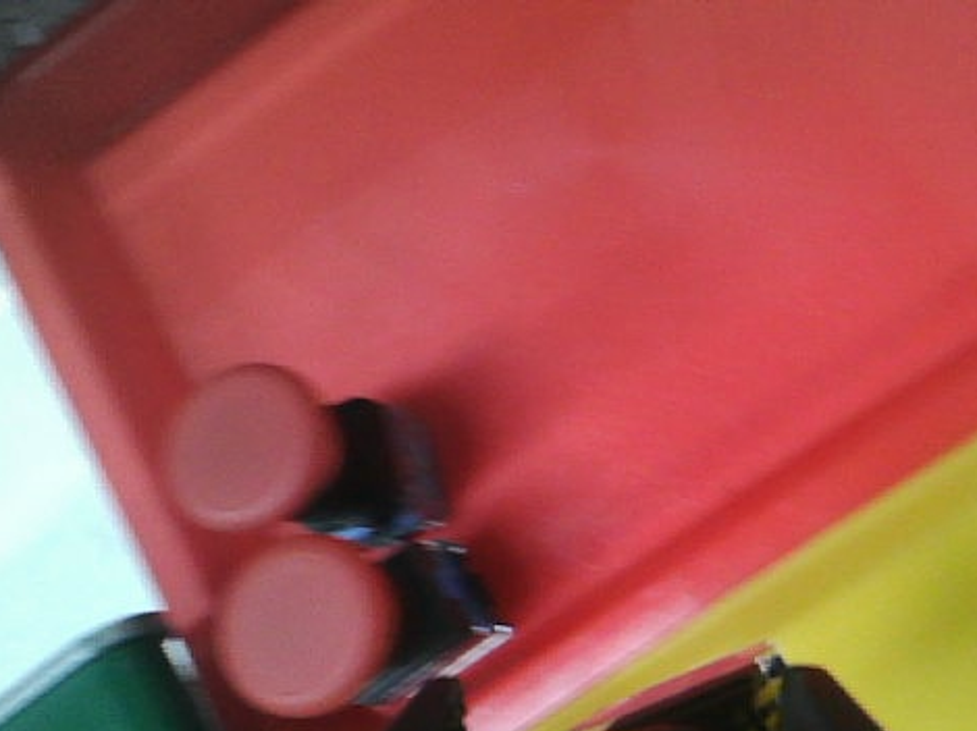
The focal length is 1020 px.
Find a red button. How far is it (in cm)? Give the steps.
Location: (308, 611)
Edge pixels: (246, 699), (361, 558)
Apparent size = √((361 - 246)² + (699 - 558)²) = 182 px
Real size ≈ 3.8 cm
Depth = focal length · real size / apparent size = 1020 · 3.8 / 182 = 21.3 cm
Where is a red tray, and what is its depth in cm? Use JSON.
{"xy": [697, 268], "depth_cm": 29.0}
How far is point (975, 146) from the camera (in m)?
0.278
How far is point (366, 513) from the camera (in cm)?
26.5
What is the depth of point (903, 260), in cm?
27.8
